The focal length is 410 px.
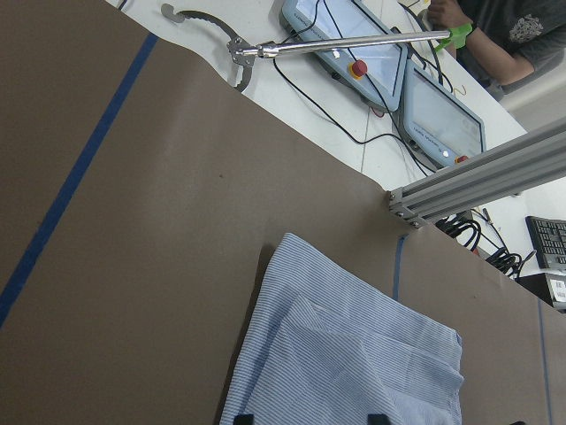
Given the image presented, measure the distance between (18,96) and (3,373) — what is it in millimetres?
212

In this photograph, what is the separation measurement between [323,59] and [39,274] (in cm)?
61.1

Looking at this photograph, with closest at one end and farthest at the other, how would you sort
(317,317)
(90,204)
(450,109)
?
(90,204), (317,317), (450,109)

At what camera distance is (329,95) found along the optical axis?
76.3 centimetres

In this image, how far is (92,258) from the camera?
0.329m

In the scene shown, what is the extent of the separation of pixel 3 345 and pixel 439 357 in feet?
1.568

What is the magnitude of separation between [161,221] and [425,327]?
1.190 feet

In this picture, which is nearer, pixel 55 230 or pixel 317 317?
pixel 55 230

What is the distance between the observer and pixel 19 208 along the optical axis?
309 mm

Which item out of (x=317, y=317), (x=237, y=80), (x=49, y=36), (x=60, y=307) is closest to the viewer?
(x=60, y=307)

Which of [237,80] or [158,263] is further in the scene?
[237,80]

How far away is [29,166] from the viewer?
0.322 m

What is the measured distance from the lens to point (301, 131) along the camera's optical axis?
0.687m

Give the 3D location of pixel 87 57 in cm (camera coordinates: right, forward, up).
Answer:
(-18.0, 37.9, 14.5)

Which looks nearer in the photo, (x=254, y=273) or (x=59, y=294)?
(x=59, y=294)

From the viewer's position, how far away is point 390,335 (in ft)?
1.650

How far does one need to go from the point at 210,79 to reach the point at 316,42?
32.2 cm

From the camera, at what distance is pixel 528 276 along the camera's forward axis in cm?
95.0

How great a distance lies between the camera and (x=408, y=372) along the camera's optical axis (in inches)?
19.81

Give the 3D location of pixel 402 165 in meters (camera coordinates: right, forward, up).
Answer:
(0.243, 0.837, 0.101)

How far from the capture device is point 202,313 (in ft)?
1.215

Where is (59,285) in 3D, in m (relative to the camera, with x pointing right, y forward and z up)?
(-0.169, 0.310, -0.053)

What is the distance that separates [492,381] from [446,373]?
151mm
